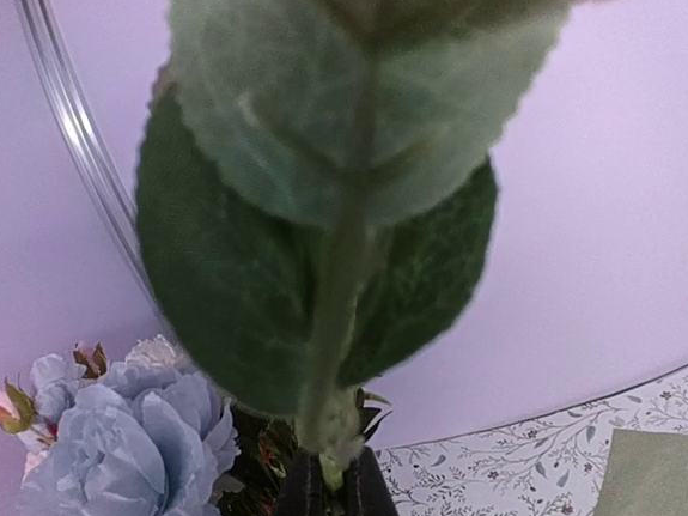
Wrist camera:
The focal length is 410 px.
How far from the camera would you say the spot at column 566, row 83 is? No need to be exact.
37 cm
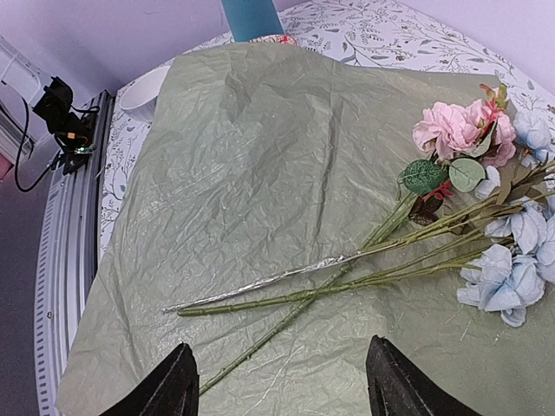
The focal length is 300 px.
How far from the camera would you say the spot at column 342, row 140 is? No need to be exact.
33 cm
